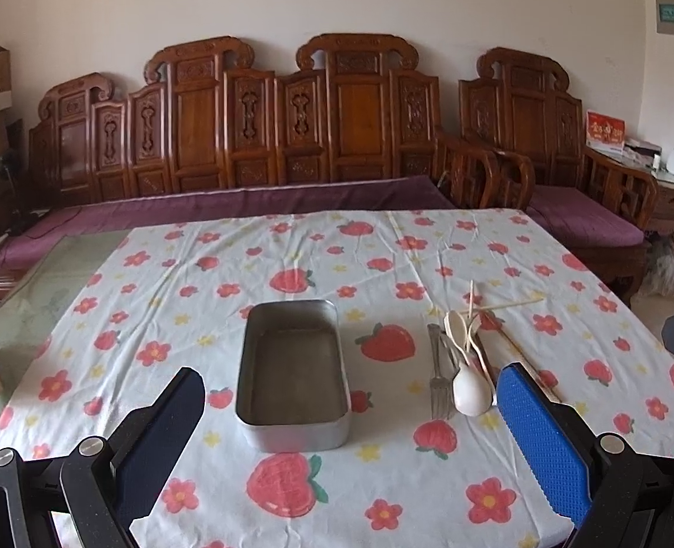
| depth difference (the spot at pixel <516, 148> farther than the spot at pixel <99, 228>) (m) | 0.287 |
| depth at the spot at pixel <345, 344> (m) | 0.511 |
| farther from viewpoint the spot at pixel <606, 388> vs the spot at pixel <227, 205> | spot at pixel <227, 205> |
